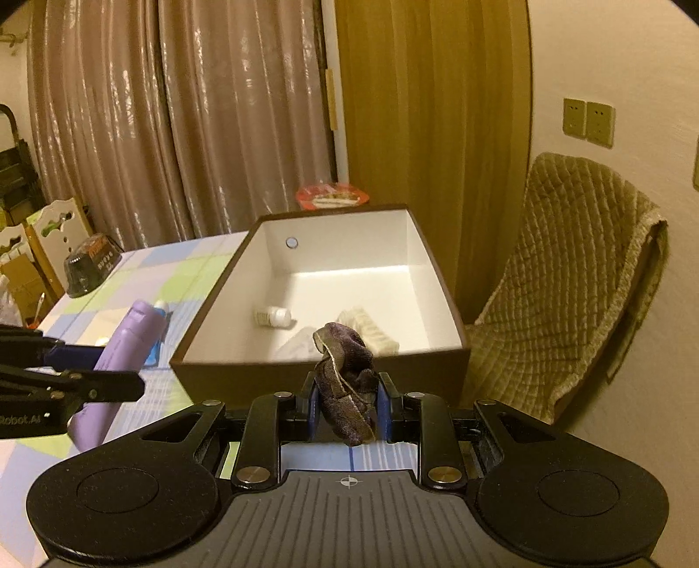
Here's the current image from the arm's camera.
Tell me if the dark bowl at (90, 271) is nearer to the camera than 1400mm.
Yes
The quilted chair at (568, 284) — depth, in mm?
553mm
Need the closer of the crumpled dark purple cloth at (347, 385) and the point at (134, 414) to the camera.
The crumpled dark purple cloth at (347, 385)
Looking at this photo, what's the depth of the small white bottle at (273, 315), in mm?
435mm
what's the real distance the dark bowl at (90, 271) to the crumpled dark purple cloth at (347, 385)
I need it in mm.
773mm
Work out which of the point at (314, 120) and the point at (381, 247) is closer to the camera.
The point at (381, 247)
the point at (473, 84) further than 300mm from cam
Yes
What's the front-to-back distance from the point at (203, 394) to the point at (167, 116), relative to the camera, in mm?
961mm
